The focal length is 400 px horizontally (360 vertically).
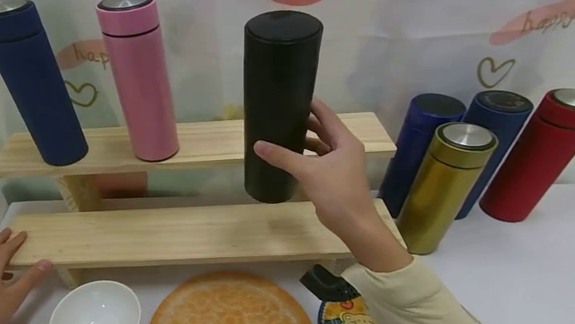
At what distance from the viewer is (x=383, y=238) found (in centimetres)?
37.0

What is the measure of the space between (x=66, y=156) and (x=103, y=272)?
0.669 ft

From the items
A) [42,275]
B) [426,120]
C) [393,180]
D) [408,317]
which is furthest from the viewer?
[393,180]

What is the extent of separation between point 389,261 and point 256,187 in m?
0.167

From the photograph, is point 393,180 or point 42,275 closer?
point 42,275

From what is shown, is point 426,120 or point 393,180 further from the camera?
point 393,180

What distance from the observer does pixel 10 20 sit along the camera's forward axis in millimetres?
374

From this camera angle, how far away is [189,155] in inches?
20.57

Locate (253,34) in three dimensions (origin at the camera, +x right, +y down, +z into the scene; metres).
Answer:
(-0.028, -0.116, 0.332)

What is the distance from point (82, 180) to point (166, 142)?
0.189 meters

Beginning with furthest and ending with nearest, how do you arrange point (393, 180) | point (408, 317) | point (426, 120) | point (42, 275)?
point (393, 180), point (426, 120), point (42, 275), point (408, 317)

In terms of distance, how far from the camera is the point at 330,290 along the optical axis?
15.22 inches

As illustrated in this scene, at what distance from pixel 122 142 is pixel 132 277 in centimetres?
22.4

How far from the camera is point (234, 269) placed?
58.5 cm

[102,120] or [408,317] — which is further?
[102,120]

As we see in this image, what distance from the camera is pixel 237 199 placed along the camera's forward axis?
2.378 ft

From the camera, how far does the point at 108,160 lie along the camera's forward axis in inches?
20.03

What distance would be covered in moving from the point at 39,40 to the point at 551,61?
2.319ft

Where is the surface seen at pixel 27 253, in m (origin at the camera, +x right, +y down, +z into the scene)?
(-0.355, 0.142, 0.489)

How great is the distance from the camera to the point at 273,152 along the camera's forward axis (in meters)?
0.395

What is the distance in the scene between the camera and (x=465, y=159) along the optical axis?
51.5cm

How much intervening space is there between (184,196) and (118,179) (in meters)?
0.129

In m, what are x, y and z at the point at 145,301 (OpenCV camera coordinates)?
(-0.195, 0.218, 0.528)
